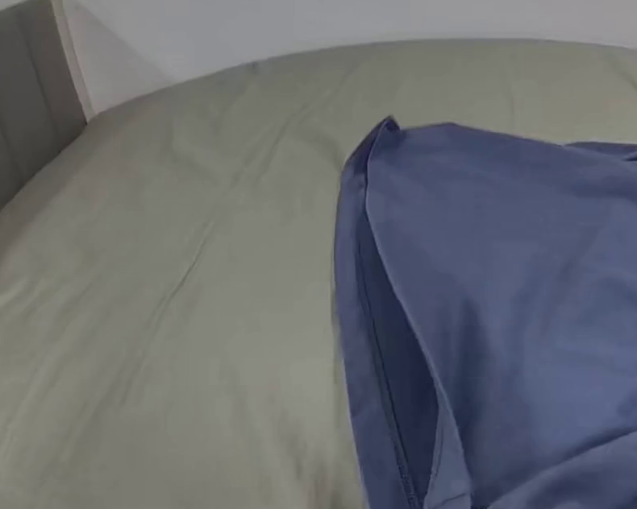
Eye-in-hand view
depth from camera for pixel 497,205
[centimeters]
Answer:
30.6 cm
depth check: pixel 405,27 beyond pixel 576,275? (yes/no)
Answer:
yes
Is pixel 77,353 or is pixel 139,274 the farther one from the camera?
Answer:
pixel 139,274
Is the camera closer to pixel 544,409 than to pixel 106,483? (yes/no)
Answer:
yes
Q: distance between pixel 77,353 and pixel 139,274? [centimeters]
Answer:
8.9 cm
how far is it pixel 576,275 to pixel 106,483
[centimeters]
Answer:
30.5 cm
